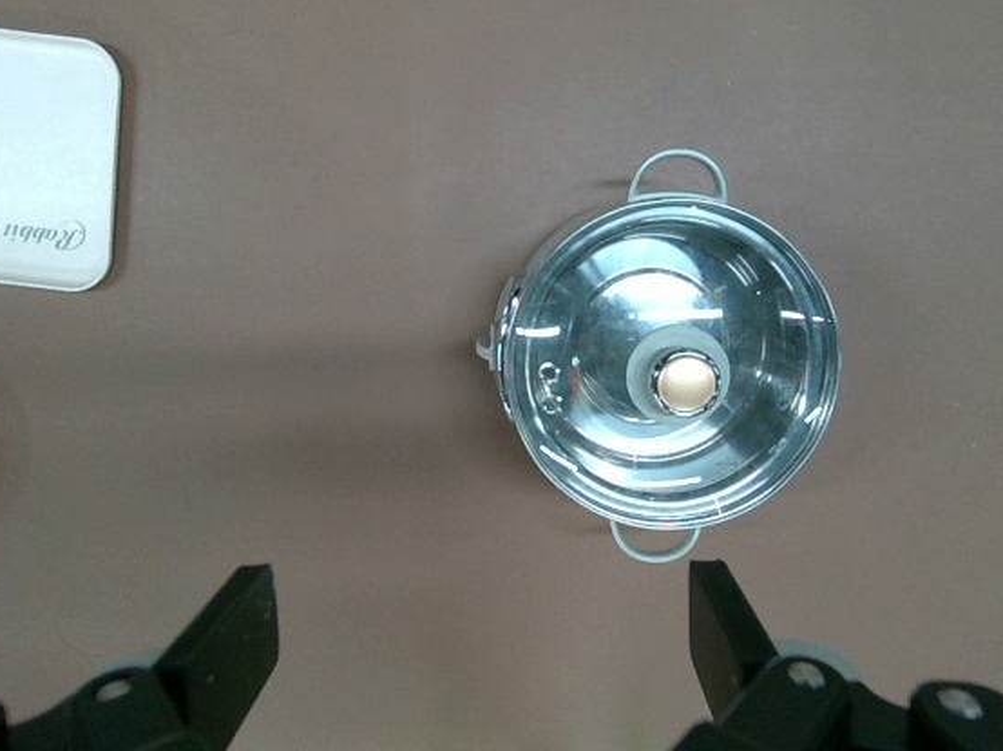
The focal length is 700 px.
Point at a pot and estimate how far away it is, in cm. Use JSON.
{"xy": [659, 351], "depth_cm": 45.8}
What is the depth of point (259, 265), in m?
0.627
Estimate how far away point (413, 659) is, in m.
0.666
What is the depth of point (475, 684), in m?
0.668
